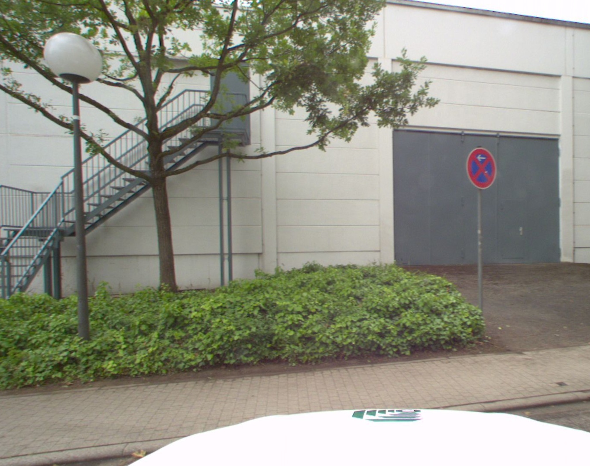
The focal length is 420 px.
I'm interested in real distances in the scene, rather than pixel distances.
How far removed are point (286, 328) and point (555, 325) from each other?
432cm

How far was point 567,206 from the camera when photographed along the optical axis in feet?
41.2

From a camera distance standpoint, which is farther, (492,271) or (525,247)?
(525,247)

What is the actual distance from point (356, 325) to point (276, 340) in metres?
1.05

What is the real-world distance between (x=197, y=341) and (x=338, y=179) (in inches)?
314

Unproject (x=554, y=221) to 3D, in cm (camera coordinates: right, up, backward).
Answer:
(869, 41, -1266)

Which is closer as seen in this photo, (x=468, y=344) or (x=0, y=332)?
(x=468, y=344)

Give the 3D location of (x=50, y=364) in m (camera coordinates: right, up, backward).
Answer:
(-2.66, -1.47, -5.35)

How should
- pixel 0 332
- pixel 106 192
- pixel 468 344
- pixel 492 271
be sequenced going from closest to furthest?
pixel 468 344 → pixel 0 332 → pixel 492 271 → pixel 106 192

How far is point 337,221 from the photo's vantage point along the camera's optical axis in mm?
12448

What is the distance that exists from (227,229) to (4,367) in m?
6.72

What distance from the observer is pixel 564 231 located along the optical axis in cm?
1257

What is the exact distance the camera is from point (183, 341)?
18.0 ft

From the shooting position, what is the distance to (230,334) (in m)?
5.30

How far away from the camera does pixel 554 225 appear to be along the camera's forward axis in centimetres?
1267

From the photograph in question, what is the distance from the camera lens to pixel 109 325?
6.12 metres

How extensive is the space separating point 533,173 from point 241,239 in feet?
31.1

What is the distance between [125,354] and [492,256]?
36.0ft

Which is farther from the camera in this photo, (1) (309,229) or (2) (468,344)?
(1) (309,229)

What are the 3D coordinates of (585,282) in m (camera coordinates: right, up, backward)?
(6.98, -1.16, -8.92)

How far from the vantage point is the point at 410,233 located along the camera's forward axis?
12484 millimetres

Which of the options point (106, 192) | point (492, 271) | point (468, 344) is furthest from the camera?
point (106, 192)

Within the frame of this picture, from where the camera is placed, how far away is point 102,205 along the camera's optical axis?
10967 mm
